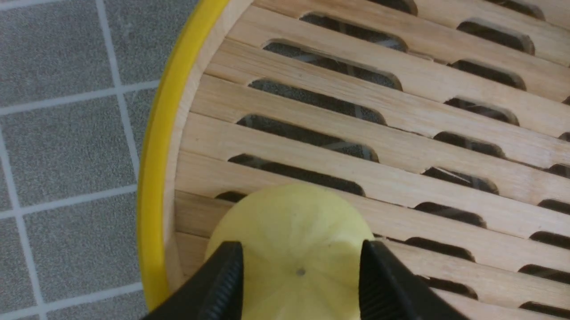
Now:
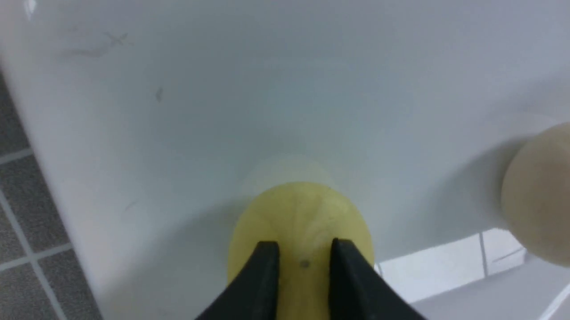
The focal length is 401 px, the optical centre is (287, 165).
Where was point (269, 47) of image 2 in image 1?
out of view
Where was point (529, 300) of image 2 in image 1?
out of view
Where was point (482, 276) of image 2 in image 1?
out of view
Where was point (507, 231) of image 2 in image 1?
out of view
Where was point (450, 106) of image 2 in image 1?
out of view
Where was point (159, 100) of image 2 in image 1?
out of view
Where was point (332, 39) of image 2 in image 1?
out of view
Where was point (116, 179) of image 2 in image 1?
out of view
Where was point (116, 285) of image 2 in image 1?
out of view
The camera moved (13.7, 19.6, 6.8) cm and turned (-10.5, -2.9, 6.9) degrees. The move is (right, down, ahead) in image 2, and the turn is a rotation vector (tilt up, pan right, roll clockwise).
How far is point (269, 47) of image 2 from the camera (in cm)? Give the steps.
In image 1: out of view, so can't triangulate
Depth ≈ 14.7 cm
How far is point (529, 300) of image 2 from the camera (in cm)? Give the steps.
In image 1: out of view, so can't triangulate
Depth ≈ 18.1 cm
